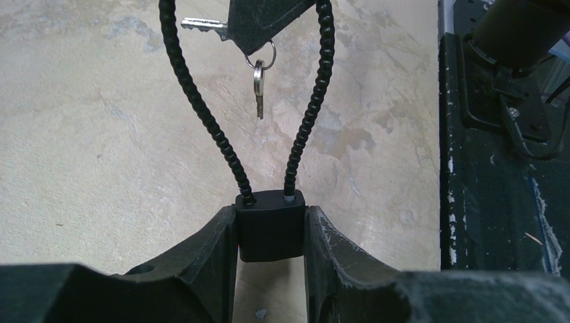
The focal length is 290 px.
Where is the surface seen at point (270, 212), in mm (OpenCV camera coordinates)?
(-8, 21, 127)

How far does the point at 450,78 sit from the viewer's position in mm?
264

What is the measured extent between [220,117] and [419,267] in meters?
0.165

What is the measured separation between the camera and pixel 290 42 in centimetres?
26.8

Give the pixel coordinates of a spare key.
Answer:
(259, 91)

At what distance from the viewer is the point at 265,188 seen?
0.187m

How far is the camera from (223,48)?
0.251 meters

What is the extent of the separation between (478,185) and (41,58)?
0.339 metres

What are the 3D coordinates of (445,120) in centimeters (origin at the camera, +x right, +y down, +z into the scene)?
(13.0, -3.6, 23.9)

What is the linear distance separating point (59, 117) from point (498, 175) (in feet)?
1.028

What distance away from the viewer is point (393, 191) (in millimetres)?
198

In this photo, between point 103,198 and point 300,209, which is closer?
point 300,209

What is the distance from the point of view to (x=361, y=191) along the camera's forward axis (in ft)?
0.641

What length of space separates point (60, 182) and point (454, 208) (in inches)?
9.85

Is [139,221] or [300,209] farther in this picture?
[139,221]

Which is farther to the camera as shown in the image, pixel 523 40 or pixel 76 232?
pixel 523 40

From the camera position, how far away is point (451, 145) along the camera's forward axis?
0.222 metres

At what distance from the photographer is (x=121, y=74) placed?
22.0cm
